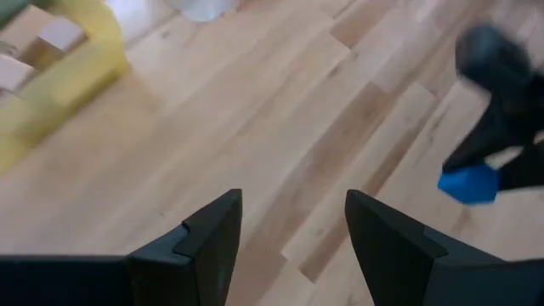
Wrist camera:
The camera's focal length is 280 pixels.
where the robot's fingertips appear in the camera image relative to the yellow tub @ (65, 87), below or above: below
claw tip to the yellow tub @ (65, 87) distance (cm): 24
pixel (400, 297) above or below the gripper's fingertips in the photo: below
